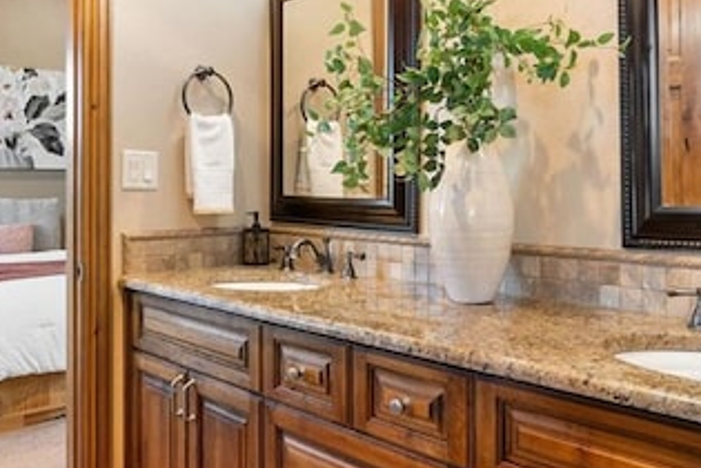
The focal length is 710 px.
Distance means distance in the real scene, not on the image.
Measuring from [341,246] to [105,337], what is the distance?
0.77m

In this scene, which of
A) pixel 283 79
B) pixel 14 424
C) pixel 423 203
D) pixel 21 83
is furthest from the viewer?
pixel 21 83

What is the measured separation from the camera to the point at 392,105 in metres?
1.91

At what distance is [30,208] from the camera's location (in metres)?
5.02

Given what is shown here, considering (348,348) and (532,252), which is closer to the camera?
(348,348)

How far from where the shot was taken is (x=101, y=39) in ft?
6.84

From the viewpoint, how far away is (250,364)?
67.5 inches

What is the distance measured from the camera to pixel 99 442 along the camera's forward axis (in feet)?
7.11

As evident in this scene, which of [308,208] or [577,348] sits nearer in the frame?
[577,348]

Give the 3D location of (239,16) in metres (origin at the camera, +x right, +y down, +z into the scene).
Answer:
(-0.39, -0.77, 2.45)

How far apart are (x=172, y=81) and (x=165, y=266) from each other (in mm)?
600

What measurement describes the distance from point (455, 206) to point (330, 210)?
2.41 ft

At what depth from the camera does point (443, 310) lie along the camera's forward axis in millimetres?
1623

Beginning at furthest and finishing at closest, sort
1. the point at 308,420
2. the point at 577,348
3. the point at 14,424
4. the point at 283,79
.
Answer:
the point at 14,424, the point at 283,79, the point at 308,420, the point at 577,348

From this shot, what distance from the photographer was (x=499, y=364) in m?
1.17

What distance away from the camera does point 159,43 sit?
2.25 m

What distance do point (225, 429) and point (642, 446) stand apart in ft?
3.53

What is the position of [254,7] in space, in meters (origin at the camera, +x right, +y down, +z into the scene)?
(-0.34, -0.81, 2.49)

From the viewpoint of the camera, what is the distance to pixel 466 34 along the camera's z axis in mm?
1645

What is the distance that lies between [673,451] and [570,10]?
1104 mm

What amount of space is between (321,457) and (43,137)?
4.74 m

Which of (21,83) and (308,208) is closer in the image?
(308,208)

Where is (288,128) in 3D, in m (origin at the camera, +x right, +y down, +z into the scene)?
(-0.22, -0.37, 2.47)
